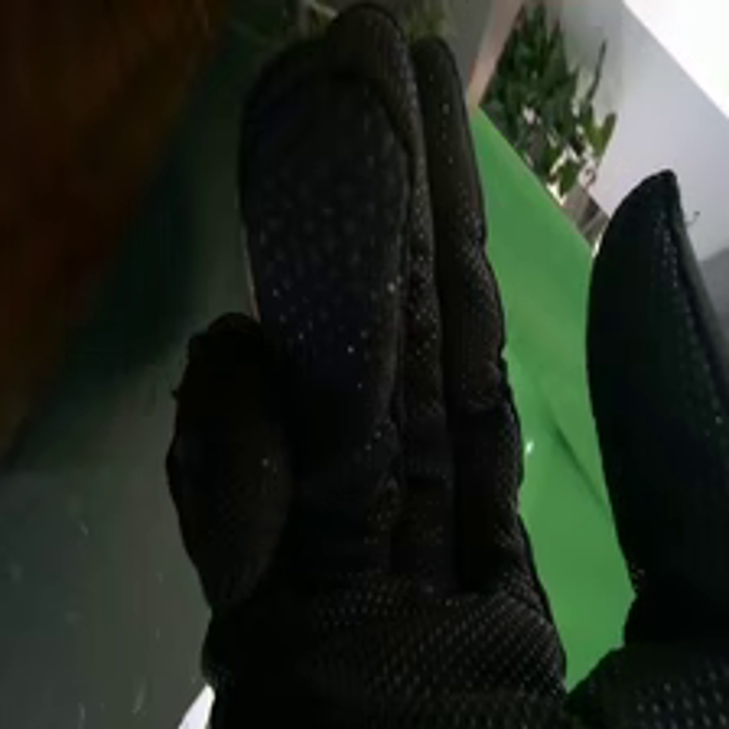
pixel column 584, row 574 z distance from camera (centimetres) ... 123.8
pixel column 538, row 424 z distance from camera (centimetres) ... 130.1
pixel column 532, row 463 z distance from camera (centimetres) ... 130.2
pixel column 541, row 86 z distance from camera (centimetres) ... 249.1
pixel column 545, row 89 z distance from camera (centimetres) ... 249.1
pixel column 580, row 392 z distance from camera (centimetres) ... 124.3
